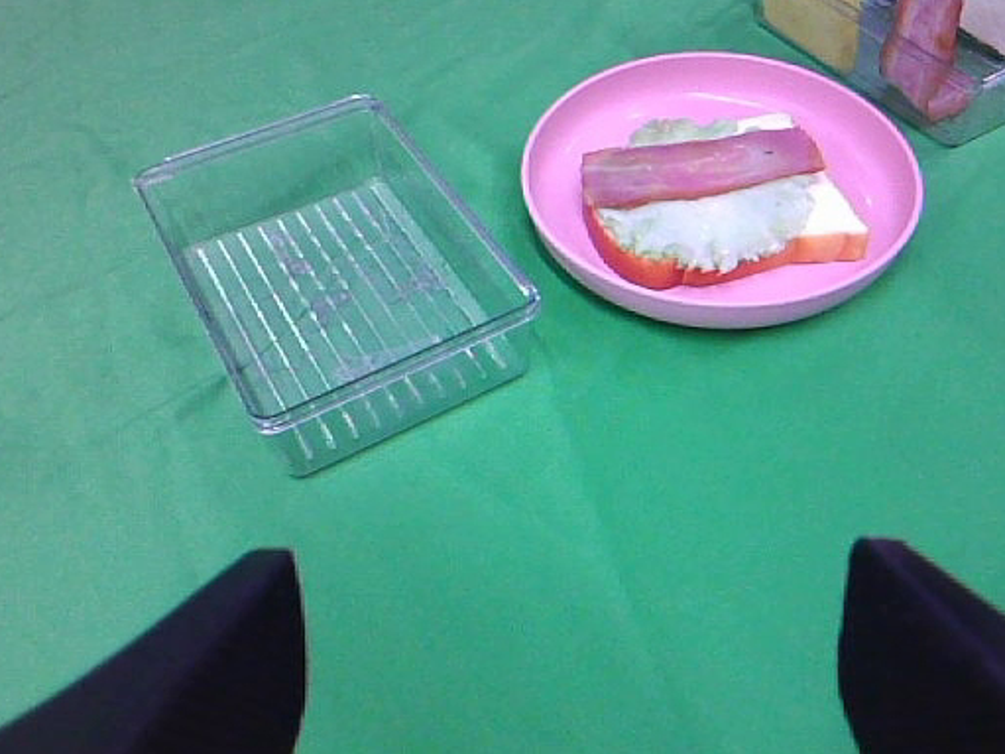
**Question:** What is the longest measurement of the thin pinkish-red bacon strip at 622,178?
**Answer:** I'd guess 0.126 metres.

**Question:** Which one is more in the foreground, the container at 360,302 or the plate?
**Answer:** The container is closer.

